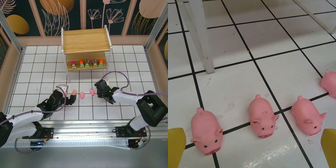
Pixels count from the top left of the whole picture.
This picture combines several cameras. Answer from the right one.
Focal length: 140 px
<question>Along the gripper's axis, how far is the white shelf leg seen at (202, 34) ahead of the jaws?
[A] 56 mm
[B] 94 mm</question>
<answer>B</answer>
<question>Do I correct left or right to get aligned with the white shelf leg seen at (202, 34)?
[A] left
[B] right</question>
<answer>A</answer>
